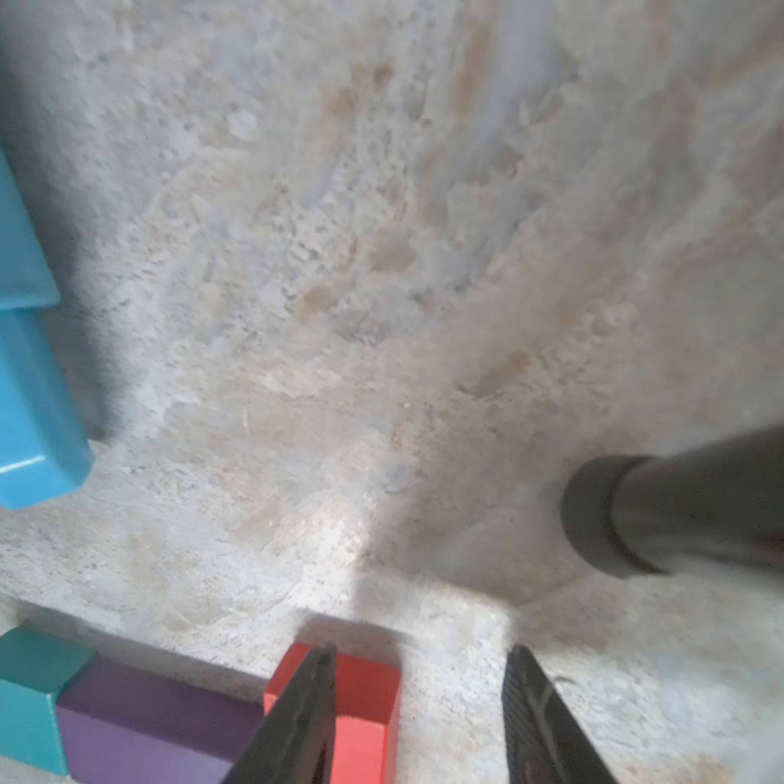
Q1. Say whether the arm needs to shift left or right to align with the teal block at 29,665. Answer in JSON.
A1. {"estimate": "left"}

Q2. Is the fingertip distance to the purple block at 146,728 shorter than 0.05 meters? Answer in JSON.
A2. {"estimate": false}

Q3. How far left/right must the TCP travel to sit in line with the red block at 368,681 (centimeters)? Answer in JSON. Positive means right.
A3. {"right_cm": -1.3}

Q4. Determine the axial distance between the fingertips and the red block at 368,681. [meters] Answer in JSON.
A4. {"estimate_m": 0.006}

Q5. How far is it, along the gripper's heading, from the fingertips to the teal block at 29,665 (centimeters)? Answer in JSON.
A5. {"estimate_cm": 1.9}

